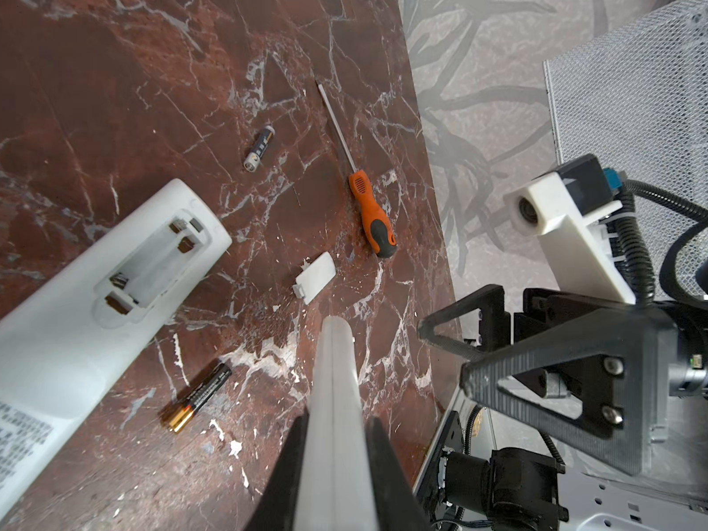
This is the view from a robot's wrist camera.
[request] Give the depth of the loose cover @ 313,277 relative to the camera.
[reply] 10.7 in
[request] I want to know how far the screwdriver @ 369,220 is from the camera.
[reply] 13.7 in
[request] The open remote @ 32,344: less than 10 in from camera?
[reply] yes
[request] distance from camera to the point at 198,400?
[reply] 6.8 in
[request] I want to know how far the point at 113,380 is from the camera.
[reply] 5.4 in
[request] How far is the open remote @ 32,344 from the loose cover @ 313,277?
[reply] 7.2 in
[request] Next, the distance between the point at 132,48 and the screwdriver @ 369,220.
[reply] 9.6 in
